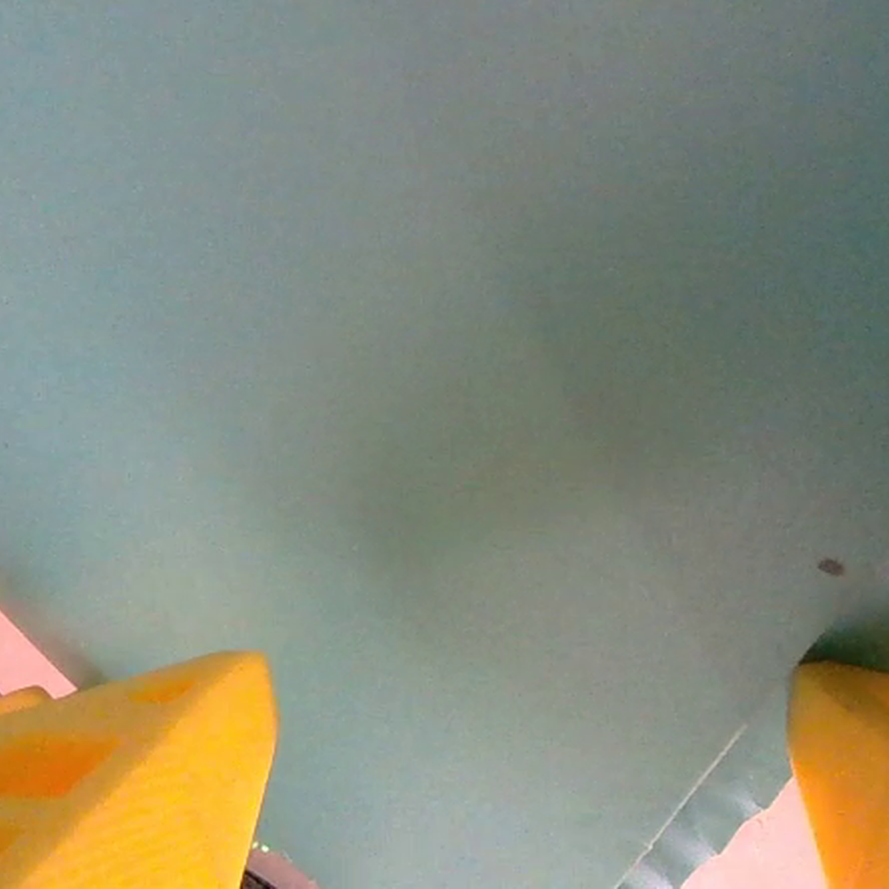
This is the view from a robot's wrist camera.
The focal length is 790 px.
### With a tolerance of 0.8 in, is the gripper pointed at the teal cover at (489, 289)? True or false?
False

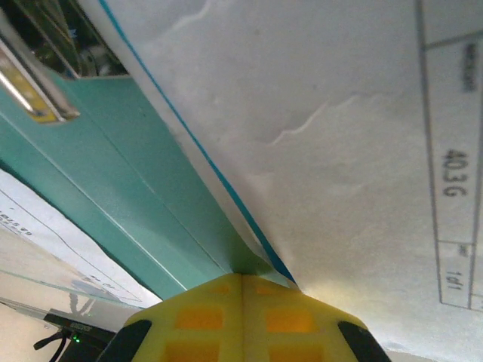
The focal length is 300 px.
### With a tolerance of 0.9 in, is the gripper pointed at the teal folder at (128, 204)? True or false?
False

